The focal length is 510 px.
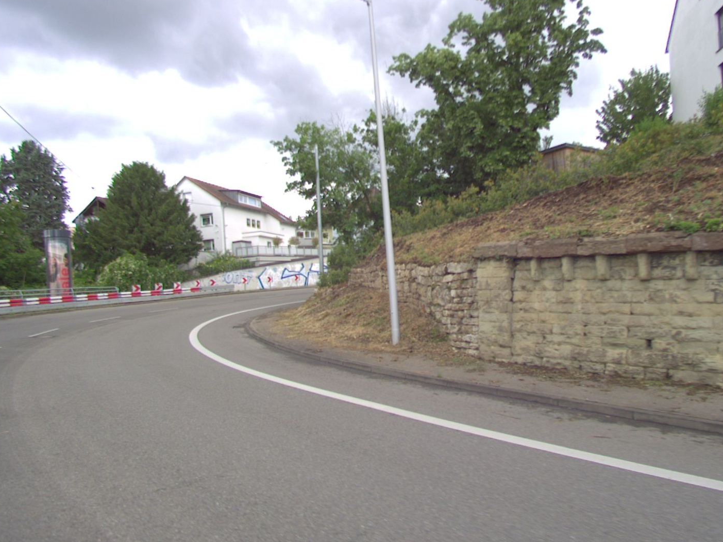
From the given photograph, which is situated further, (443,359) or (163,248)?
(163,248)

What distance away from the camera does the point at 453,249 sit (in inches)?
485

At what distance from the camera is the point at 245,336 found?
18.3 m

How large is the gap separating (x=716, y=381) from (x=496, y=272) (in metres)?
3.93

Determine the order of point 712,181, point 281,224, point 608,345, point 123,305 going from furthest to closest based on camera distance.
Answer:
point 281,224
point 123,305
point 712,181
point 608,345

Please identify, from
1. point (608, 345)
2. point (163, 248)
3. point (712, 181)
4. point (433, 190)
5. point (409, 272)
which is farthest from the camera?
point (163, 248)

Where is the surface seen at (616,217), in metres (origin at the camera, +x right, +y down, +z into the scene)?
(4.63, -0.95, 9.16)

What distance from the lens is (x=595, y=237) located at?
826 centimetres

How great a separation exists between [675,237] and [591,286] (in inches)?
60.0

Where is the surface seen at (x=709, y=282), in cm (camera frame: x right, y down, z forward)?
(502, 16, 721)

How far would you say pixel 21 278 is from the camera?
179ft

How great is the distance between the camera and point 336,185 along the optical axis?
30514 mm

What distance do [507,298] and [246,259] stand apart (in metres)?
47.3

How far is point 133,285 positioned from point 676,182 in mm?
41917

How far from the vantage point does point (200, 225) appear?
5667 cm

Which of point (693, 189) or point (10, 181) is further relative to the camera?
point (10, 181)

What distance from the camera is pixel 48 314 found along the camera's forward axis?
93.8ft

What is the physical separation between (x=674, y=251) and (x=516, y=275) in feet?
9.12

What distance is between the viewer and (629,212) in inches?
358

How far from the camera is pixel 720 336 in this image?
6.94m

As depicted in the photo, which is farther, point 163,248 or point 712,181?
point 163,248

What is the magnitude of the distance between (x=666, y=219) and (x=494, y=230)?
4.45 metres

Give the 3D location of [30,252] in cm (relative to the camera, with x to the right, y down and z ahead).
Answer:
(-3315, -178, 5305)
